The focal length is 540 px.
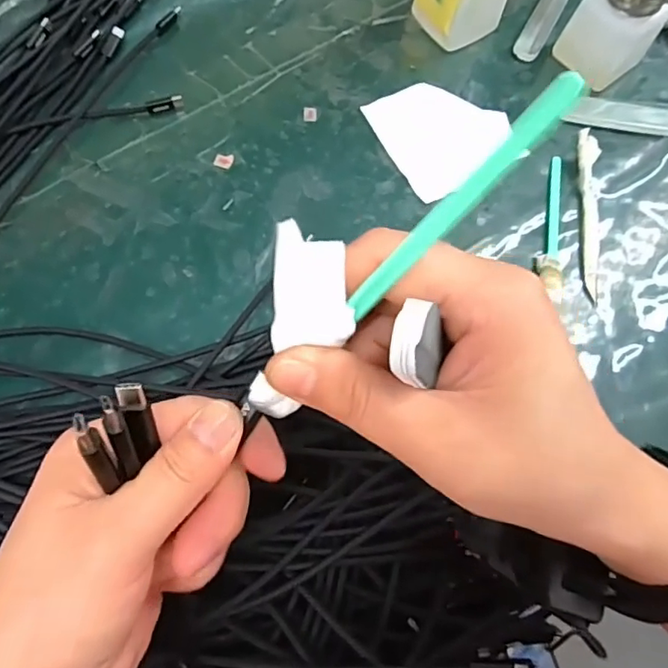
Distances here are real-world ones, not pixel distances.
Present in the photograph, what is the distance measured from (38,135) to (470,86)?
1.046 ft

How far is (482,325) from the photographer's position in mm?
139

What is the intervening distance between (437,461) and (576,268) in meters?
0.28

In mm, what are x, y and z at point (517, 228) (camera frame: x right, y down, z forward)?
(128, -74, 379)

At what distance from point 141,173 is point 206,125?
0.06m

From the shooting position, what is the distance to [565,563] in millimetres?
214

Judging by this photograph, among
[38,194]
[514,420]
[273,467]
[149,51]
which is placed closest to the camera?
[514,420]

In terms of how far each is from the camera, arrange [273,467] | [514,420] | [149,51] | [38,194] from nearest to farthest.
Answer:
[514,420], [273,467], [38,194], [149,51]

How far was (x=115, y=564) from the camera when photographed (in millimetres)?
150

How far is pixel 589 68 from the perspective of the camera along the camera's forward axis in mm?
404

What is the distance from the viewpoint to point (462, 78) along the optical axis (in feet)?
1.36

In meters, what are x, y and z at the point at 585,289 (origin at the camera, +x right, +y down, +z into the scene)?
(0.168, -0.031, 0.366)

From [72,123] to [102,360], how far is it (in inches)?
7.11

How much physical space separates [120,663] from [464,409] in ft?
0.43

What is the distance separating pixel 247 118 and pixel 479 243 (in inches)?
7.51

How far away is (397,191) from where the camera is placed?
0.38 metres

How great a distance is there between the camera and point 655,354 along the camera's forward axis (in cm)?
35.7

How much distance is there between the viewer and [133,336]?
0.34 meters

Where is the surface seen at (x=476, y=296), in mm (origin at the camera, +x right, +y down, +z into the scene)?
(36, -10, 139)

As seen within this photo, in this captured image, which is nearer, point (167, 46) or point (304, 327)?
point (304, 327)

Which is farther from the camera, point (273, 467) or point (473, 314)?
point (273, 467)

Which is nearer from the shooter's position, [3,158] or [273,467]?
[273,467]

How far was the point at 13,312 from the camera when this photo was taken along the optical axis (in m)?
0.34
